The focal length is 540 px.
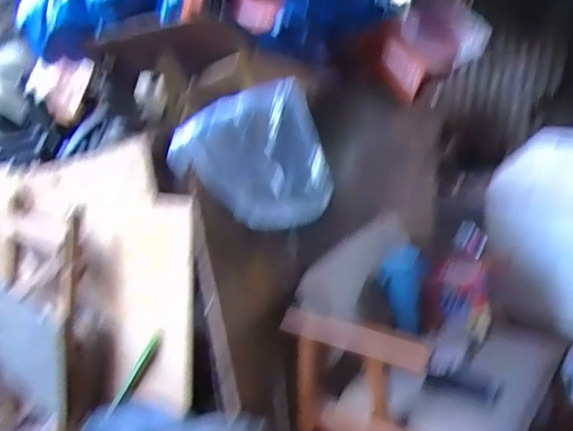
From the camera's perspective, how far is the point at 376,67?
1.529m

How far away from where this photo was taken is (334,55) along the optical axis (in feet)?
4.757

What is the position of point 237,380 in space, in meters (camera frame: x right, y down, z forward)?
(-0.125, 0.423, 1.386)

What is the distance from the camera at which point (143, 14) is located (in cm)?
159.6

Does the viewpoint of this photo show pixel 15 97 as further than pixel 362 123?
Yes

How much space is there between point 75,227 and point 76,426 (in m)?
0.647

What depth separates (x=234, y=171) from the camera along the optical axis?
1165mm

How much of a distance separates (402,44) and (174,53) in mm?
656

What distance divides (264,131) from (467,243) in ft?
5.421

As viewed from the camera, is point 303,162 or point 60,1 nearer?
point 303,162

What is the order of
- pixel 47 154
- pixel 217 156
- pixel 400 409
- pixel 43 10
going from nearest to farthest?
pixel 217 156 < pixel 400 409 < pixel 43 10 < pixel 47 154

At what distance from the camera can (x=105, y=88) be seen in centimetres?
183.5

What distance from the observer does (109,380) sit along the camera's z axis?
177.0 cm

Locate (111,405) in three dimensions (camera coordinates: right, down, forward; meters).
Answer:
(-0.552, 0.598, 1.708)

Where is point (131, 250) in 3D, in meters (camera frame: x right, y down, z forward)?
(-0.485, 0.108, 1.697)

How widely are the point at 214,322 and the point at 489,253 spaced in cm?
89.1

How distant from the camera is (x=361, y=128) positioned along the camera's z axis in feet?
5.120

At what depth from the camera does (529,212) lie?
162.9 cm

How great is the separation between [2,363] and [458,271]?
176.9 centimetres

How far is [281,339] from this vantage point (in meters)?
1.369

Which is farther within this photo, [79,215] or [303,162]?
[79,215]

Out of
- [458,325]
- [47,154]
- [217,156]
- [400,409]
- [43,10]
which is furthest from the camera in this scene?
[47,154]

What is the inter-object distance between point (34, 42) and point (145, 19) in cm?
34.9
